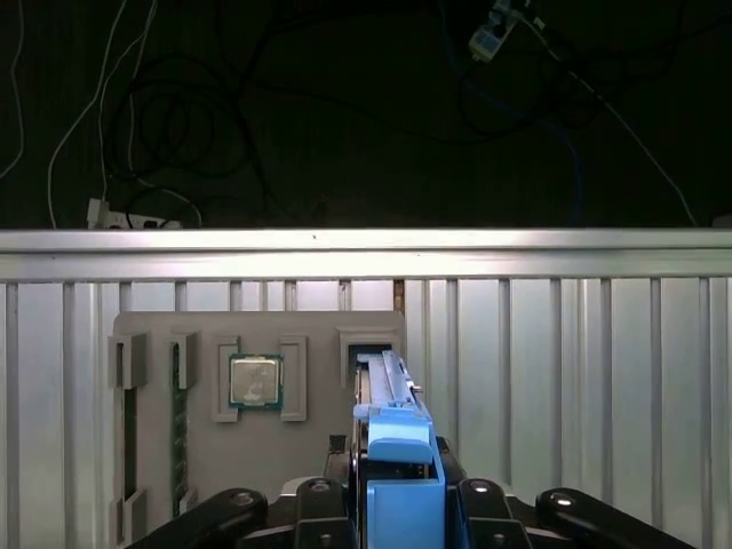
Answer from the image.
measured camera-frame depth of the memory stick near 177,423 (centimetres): 30.4
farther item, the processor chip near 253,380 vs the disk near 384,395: processor chip
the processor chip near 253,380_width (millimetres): 36
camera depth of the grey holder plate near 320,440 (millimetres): 325
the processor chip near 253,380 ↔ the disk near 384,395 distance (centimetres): 15.9
